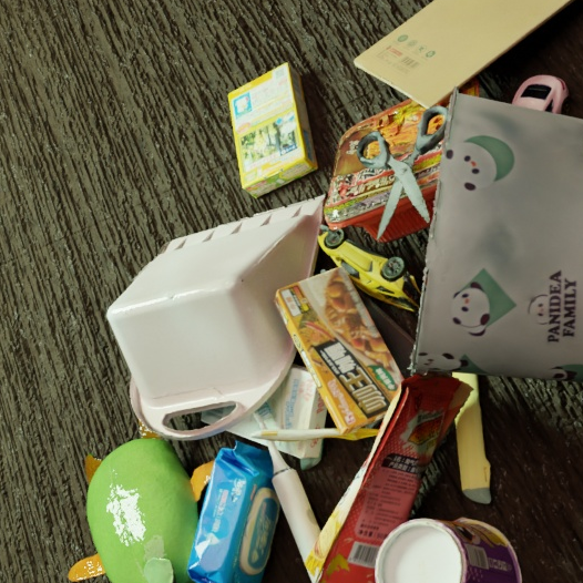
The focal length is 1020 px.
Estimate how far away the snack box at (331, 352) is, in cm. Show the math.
Opposite edges: (309, 276), (378, 423)
Actual size ≈ 15.7 cm
Size in the image = √((378 - 309)² + (423 - 276)²) = 162 px
Distance from the camera = focal length · actual size / size in the image = 1020 · 15.7 / 162 = 98.9 cm
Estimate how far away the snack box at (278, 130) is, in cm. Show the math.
Opposite edges: (261, 75), (282, 186)
Actual size ≈ 13.0 cm
Size in the image = √((282 - 261)² + (186 - 75)²) = 113 px
Distance from the camera = focal length · actual size / size in the image = 1020 · 13.0 / 113 = 117.3 cm
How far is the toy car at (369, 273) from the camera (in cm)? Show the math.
Opposite edges: (319, 246), (419, 292)
Actual size ≈ 11.1 cm
Size in the image = √((419 - 319)² + (292 - 246)²) = 110 px
Distance from the camera = focal length · actual size / size in the image = 1020 · 11.1 / 110 = 102.9 cm
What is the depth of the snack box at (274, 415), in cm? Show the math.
Opposite edges: (201, 412), (314, 465)
Actual size ≈ 12.9 cm
Size in the image = √((314 - 201)² + (465 - 412)²) = 125 px
Distance from the camera = focal length · actual size / size in the image = 1020 · 12.9 / 125 = 105.3 cm
